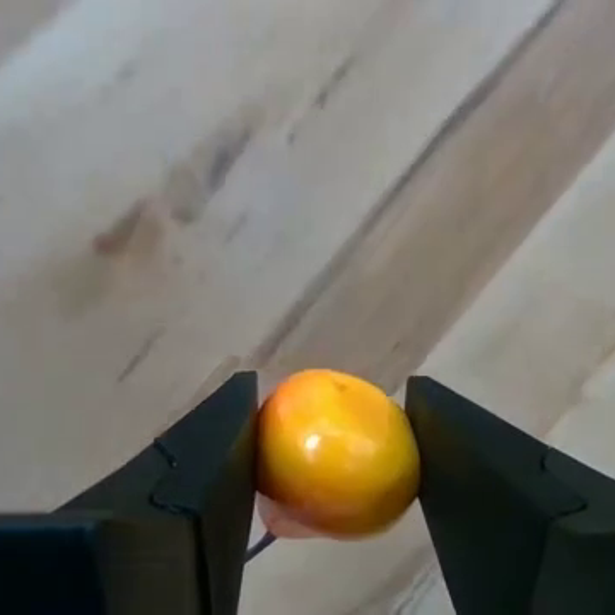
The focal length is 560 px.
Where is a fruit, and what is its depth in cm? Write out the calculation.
Location: (337, 456)
Edges: (337, 371), (337, 538)
Apparent size = 538 - 371 = 167 px
Actual size ≈ 2.8 cm
Distance = focal length * actual size / apparent size = 560 * 2.8 / 167 = 9.4 cm
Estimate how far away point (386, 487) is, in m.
0.088
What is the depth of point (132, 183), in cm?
13.9
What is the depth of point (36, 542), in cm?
3.4
